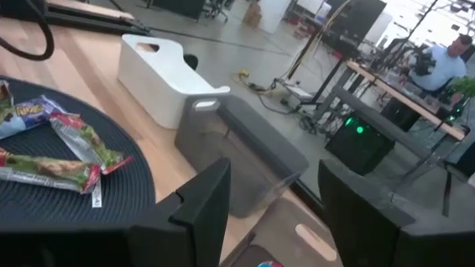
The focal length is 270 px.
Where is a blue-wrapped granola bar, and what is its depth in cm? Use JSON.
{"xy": [15, 119], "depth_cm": 31.9}
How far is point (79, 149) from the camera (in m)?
0.341
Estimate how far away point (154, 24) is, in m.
3.595
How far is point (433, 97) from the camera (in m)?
2.887
